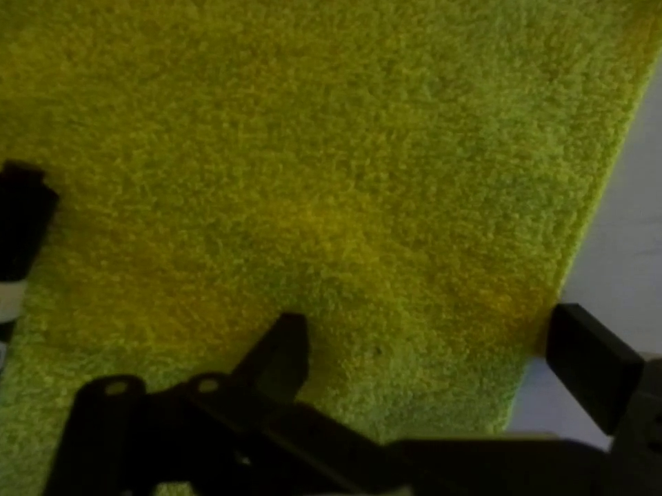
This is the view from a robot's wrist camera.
Give me the depth of the spot at [420, 238]. (in cm) Use a full sentence.
Answer: Along the camera's viewing axis, the spot at [420, 238] is 14.6 cm out.
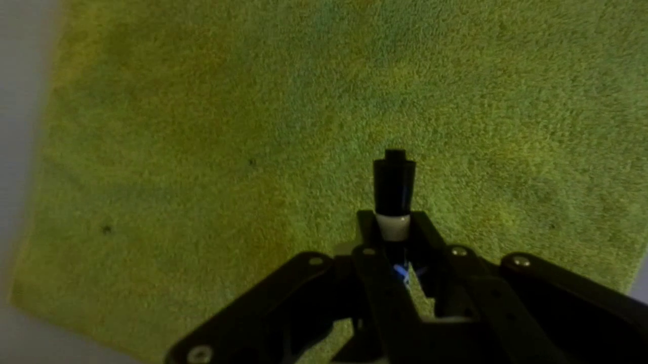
Give me the depth of the pen located at [395, 189]. (in cm) Use a full sentence.
Answer: Along the camera's viewing axis, the pen located at [395, 189] is 15.3 cm out.
